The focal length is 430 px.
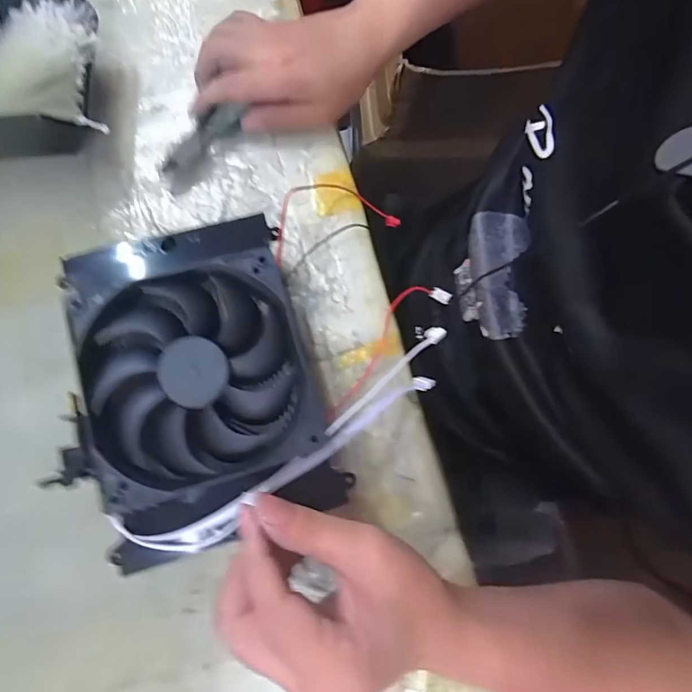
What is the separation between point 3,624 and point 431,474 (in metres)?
0.305

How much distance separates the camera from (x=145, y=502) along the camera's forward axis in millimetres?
212

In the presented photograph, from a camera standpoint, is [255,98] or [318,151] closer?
[255,98]

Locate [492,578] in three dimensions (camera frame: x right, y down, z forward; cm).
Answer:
(14.6, 23.7, 47.9)

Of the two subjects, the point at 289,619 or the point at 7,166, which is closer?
the point at 289,619

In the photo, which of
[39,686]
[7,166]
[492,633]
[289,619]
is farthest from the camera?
[7,166]

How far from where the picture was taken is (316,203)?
33.5cm

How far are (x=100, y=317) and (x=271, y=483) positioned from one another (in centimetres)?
13.3

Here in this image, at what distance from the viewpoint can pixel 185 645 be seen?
0.284m

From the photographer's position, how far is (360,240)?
335mm

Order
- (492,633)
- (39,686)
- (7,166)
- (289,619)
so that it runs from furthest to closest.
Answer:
1. (7,166)
2. (39,686)
3. (492,633)
4. (289,619)

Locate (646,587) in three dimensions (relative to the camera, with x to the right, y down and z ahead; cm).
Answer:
(20.2, 16.4, 33.2)

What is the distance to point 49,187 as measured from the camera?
322 millimetres

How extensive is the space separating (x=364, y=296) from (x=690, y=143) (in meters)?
0.203

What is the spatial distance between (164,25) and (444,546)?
18.90 inches

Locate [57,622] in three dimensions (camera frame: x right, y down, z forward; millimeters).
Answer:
(-195, 184, 277)

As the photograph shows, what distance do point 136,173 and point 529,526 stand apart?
56.7 cm

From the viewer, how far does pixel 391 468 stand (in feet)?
1.026

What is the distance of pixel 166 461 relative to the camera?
0.221m

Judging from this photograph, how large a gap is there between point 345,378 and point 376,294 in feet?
0.226

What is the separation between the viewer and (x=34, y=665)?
0.887 ft

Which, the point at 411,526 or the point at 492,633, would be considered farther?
the point at 411,526

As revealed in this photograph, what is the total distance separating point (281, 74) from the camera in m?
0.301
